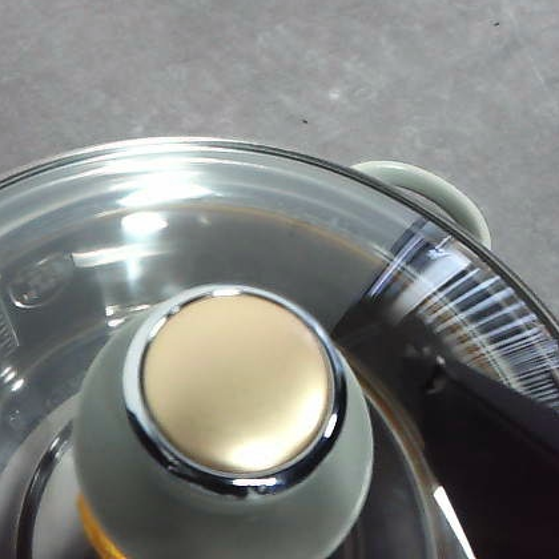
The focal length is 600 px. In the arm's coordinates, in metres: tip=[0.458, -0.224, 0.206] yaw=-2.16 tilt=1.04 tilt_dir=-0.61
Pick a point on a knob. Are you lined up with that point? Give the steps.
Knob: at (230, 379)
Going straight down, the gripper lands at: (199, 362)
Gap right in the image ≈ 0.006 m
Gap up in the image ≈ -0.006 m
Image right, in the arm's axes = (cos(yaw), sin(yaw)) = (cos(-2.16), sin(-2.16)) = (-0.556, -0.831)
Image up, in the arm's axes = (-sin(yaw), cos(yaw)) = (0.831, -0.556)
Move = gap right × image right + gap up × image up = 0.006 × (-0.556, -0.831) + (-0.006) × (0.831, -0.556) = (-0.008, -0.002) m
Target = tip + move = (0.458, -0.224) + (-0.008, -0.002) = (0.450, -0.226) m
Distance to move = √((-0.008)² + (-0.002)²) = 0.008 m
Lined up (within 0.02 m)? 0.008 < 0.02, so yes
